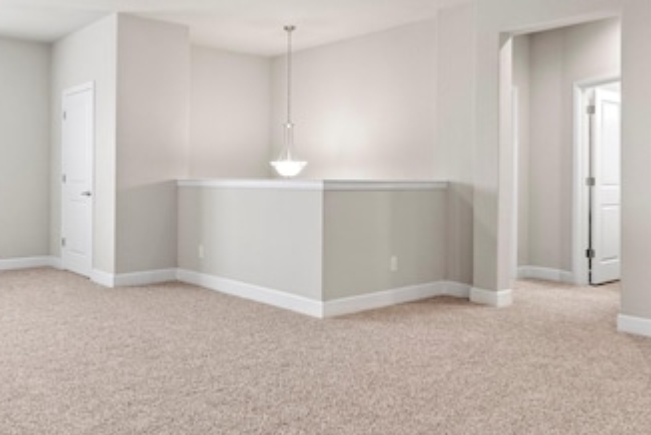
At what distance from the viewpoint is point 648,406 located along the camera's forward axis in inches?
125

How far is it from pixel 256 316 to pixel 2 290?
8.31ft

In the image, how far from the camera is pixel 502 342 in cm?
428

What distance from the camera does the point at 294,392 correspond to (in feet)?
10.5

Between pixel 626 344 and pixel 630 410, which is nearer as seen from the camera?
pixel 630 410

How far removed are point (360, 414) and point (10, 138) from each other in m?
5.52

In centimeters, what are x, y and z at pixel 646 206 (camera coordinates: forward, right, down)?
(445, 210, -9)

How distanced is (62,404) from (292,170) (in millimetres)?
4282

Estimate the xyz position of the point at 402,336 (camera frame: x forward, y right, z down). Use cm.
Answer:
(435, 49, 78)

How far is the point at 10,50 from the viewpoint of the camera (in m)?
6.61

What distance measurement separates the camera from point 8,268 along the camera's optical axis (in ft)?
22.0

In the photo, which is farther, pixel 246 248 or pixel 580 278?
pixel 580 278

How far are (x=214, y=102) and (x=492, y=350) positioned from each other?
4490 millimetres

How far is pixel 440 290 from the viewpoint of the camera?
19.0 feet

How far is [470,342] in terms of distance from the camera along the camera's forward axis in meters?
4.25

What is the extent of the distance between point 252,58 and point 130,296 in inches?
139

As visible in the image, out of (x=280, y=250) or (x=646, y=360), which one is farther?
(x=280, y=250)

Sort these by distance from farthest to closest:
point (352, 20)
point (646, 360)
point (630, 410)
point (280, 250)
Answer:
point (352, 20), point (280, 250), point (646, 360), point (630, 410)

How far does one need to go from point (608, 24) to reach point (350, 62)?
2509mm

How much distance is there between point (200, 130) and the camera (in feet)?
23.5

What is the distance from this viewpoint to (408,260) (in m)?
5.49

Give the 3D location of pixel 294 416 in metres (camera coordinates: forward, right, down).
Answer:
(2.90, -0.15, 0.88)

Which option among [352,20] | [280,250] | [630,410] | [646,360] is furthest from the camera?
[352,20]
